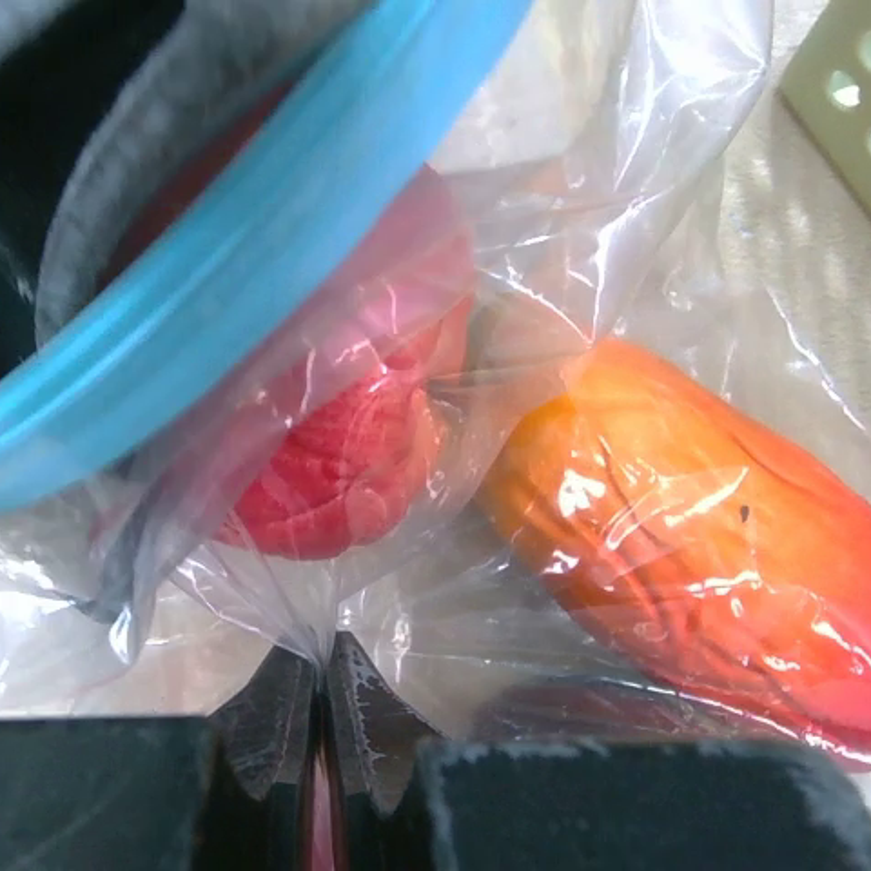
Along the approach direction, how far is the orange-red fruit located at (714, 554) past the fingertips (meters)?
0.013 meters.
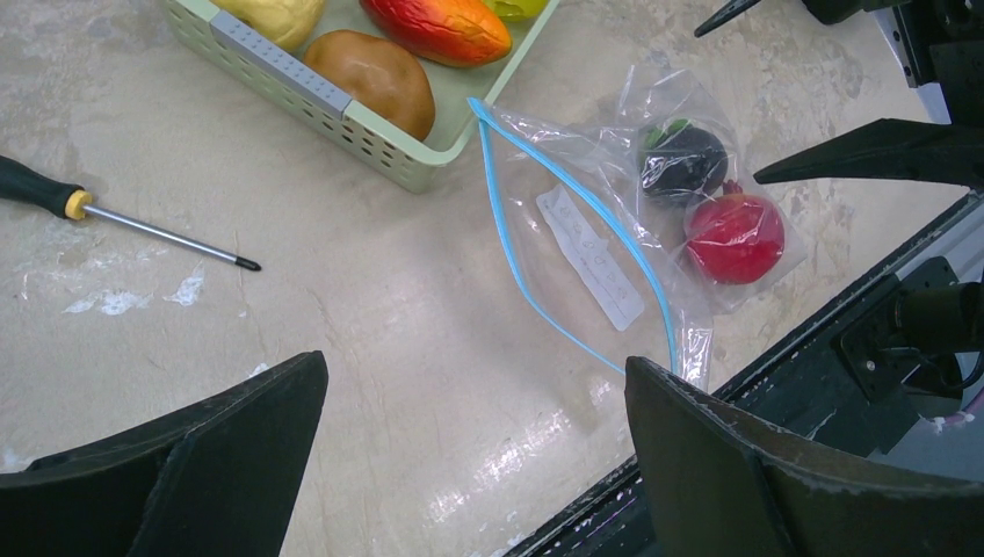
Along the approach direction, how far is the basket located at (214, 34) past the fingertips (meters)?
0.195 meters.
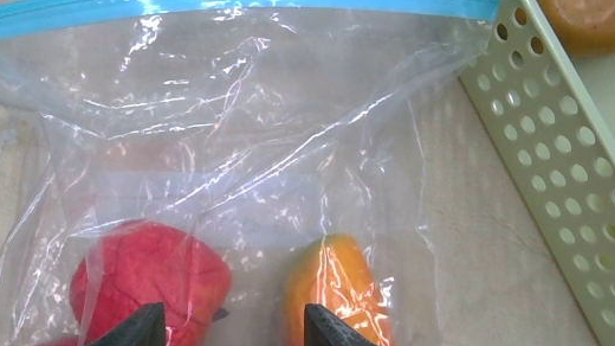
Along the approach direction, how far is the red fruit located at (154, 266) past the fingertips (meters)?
0.048 meters.
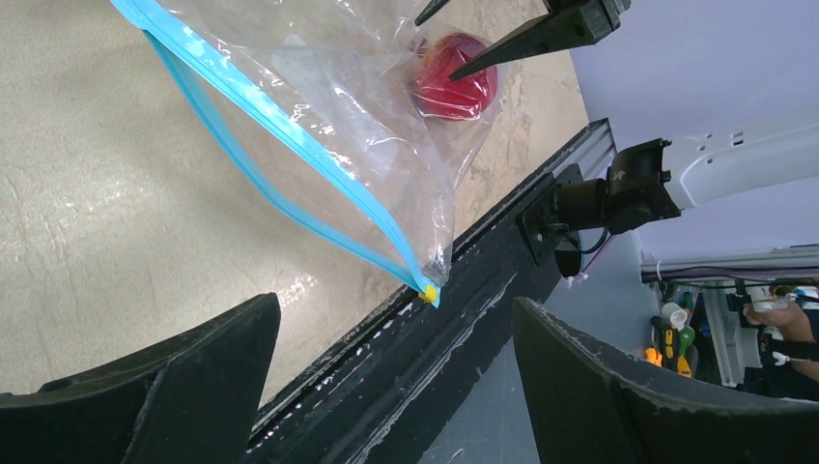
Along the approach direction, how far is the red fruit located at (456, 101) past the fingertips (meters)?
0.246 meters.
